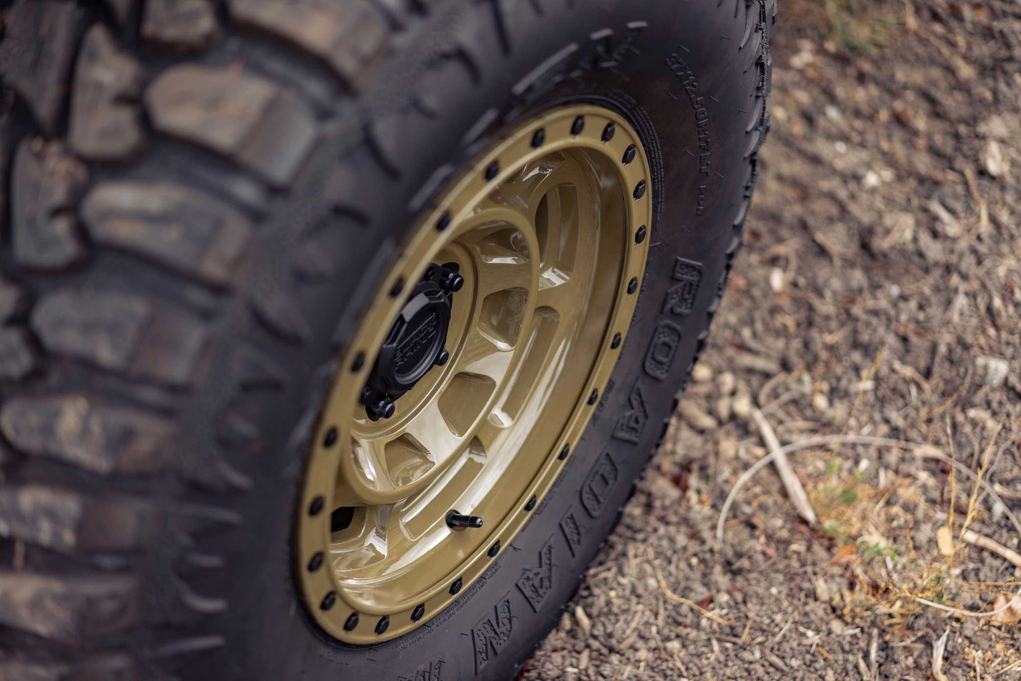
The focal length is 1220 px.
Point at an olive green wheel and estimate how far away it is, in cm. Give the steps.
Pixel: (475, 370)
Endpoints: (336, 636), (609, 113)
Apparent size = sqrt((609 - 336)^2 + (636 - 113)^2) = 590 px
Real size: about 47.5 cm
Depth = focal length * real size / apparent size = 1220 * 47.5 / 590 = 98.2 cm
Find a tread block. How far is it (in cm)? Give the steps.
Pixel: (119, 333)
Endpoints: (31, 313), (201, 354)
Apparent size = sqrt((201 - 31)^2 + (354 - 313)^2) = 175 px
Real size: about 10.0 cm
Depth = focal length * real size / apparent size = 1220 * 10.0 / 175 = 69.7 cm
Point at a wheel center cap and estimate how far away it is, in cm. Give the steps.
Pixel: (412, 341)
Endpoints: (371, 416), (451, 269)
Apparent size = sqrt((451 - 371)^2 + (416 - 269)^2) = 167 px
Real size: about 12.8 cm
Depth = focal length * real size / apparent size = 1220 * 12.8 / 167 = 93.5 cm
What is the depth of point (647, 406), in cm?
112.0
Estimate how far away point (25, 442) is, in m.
0.723
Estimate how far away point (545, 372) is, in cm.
105.6
